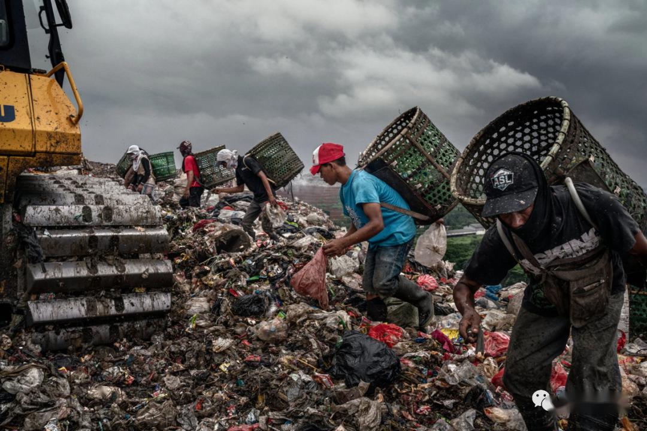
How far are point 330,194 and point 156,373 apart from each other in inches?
544

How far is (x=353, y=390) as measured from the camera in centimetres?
319

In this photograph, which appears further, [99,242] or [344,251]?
[344,251]

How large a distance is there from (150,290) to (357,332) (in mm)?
1754

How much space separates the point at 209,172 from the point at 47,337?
773 cm

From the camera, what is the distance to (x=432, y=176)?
14.8 feet

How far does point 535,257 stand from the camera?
2.42 meters

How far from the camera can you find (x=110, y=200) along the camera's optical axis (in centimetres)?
398

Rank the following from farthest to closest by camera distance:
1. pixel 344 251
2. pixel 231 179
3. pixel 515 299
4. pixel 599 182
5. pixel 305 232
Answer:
pixel 231 179 > pixel 305 232 > pixel 515 299 > pixel 344 251 > pixel 599 182

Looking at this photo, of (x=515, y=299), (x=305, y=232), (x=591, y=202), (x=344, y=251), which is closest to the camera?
(x=591, y=202)

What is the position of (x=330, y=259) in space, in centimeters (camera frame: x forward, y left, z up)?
(626, -10, -58)

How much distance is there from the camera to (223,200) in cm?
1155

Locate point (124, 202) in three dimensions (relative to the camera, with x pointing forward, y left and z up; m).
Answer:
(4.00, 1.67, 0.11)

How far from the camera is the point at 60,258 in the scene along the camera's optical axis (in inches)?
143

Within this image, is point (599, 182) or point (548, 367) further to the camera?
point (599, 182)

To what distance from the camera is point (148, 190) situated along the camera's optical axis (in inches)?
430

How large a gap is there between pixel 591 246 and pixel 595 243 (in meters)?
0.02

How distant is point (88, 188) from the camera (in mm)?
4281

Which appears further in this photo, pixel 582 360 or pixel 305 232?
pixel 305 232

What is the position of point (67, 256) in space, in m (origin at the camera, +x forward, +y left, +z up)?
(3.65, 1.97, -0.32)

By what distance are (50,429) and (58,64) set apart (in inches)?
118

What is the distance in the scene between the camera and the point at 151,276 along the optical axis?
3.87 metres

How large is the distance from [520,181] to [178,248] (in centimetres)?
525
